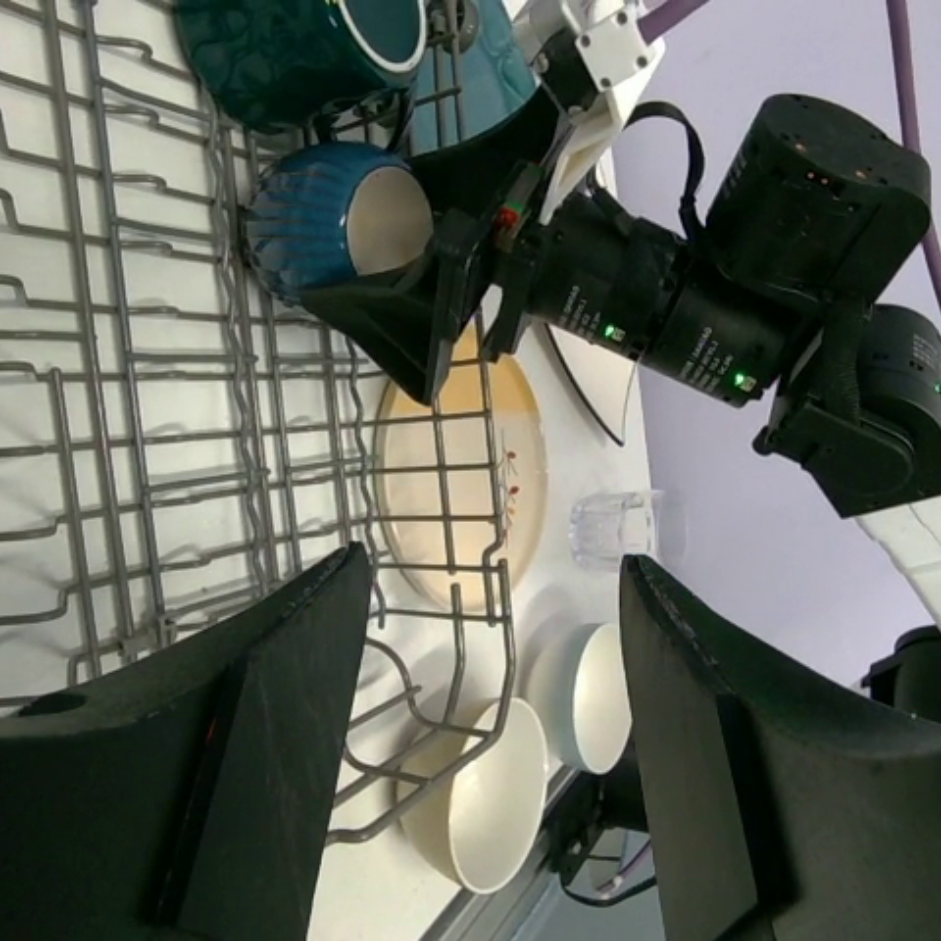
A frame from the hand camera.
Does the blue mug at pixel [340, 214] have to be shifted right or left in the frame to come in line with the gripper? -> right
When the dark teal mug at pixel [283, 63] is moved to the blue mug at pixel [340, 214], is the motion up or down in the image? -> down
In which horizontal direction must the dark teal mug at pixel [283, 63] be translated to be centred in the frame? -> right
